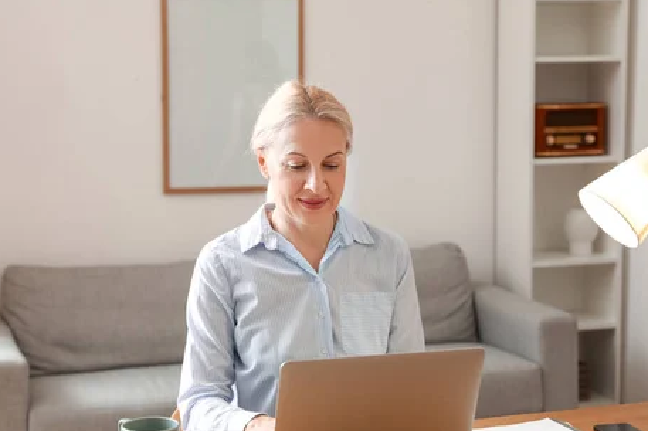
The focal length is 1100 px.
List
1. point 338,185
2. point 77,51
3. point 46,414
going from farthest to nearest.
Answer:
point 77,51 → point 46,414 → point 338,185

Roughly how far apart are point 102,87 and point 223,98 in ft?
1.53

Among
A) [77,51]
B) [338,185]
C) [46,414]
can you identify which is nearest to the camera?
[338,185]

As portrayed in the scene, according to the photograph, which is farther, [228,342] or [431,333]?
[431,333]

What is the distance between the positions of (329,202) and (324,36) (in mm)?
2373

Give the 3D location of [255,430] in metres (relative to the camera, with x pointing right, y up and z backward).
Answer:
(-0.12, -0.38, -1.95)

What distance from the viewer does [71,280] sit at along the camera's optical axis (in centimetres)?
405

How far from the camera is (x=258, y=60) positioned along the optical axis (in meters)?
4.38

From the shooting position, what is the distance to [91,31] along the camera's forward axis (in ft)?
13.7

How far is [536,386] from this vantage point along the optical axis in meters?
4.01

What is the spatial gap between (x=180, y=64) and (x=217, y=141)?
331 mm

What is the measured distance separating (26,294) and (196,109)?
969 millimetres

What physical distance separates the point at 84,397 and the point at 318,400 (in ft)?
6.87

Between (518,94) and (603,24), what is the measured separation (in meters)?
0.51

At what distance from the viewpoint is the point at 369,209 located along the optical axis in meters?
4.64

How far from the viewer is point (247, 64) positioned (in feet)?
14.3

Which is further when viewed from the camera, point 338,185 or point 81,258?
point 81,258

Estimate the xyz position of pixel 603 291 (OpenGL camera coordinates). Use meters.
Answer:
(1.21, -0.33, -4.77)

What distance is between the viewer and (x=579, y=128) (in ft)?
15.2

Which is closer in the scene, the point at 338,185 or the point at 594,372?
the point at 338,185

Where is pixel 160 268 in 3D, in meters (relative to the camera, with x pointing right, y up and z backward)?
(-0.62, -0.20, -4.17)

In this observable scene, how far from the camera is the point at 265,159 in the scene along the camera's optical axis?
2312 mm

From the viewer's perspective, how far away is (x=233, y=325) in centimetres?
227
